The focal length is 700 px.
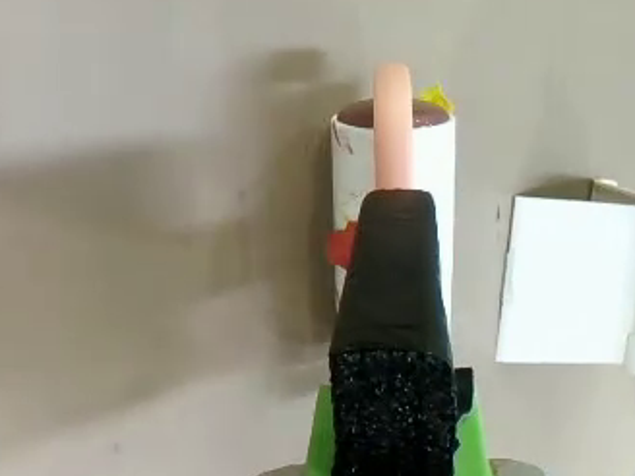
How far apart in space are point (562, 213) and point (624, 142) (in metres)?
0.180

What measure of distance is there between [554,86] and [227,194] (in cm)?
26.0

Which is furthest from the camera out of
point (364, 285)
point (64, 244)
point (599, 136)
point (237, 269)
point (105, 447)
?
point (599, 136)

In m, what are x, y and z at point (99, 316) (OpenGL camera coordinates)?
(-0.067, -0.025, -0.210)

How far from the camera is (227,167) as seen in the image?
235 millimetres

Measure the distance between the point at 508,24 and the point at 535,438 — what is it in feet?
1.019

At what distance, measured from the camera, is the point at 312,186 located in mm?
268

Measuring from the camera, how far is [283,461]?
287mm

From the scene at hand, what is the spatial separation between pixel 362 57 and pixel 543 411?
338 millimetres

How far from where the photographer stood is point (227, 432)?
26.0cm

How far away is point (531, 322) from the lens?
0.407 metres

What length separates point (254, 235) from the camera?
25.1 centimetres

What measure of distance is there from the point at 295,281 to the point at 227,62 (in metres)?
0.090

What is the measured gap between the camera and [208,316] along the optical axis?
242 mm

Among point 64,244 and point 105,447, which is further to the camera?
point 105,447

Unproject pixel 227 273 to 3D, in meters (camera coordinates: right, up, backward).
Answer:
(-0.032, -0.013, -0.245)

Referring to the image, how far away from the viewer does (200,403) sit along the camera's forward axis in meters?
0.247

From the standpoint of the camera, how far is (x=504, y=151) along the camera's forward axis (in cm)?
37.5

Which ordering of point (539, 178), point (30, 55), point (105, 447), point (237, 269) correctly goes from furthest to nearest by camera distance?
point (539, 178), point (237, 269), point (105, 447), point (30, 55)

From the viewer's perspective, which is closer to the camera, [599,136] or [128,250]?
[128,250]

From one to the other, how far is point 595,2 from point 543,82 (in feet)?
0.330

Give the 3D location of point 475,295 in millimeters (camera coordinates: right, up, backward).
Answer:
(87, -32, -381)

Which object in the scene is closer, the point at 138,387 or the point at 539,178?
the point at 138,387
